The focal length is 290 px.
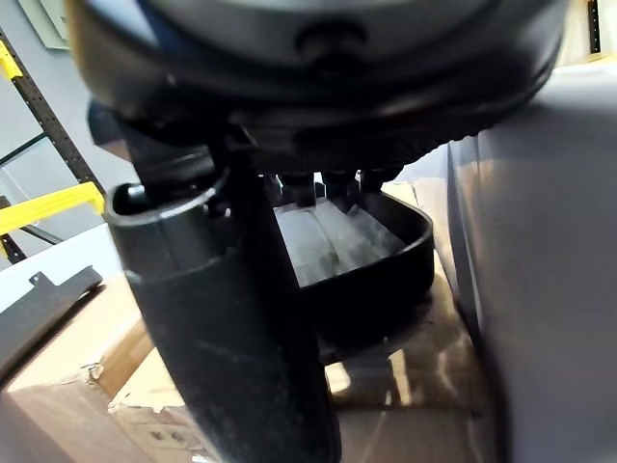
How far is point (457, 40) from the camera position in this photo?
0.044 metres

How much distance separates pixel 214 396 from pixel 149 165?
0.052m

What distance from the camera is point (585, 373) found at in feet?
0.273

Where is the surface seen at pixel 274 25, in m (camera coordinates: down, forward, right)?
(-0.032, 0.043, -0.005)

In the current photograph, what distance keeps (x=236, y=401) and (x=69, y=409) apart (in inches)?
7.02

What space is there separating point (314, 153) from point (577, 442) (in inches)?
4.74

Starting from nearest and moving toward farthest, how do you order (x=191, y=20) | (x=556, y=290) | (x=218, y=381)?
(x=191, y=20) → (x=218, y=381) → (x=556, y=290)

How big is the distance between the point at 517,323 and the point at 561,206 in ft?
0.149

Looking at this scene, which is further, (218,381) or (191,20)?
(218,381)

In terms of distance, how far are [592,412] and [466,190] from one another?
0.079 meters

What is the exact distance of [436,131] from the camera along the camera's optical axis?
62 millimetres

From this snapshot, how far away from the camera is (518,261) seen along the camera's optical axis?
99 mm

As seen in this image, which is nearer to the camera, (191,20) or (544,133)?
(191,20)

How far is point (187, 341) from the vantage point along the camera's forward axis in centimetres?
6.0

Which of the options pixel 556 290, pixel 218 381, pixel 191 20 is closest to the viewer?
pixel 191 20

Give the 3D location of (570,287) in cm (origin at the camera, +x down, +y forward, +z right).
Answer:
(1.3, 8.3, 7.7)

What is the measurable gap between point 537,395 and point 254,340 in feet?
0.341

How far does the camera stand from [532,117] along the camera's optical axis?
0.270 feet

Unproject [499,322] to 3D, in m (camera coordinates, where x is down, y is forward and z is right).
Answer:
(0.031, 0.111, 0.074)

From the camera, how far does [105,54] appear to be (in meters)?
0.048

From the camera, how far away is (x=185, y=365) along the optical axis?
6.2 cm

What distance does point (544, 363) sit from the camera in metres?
0.096
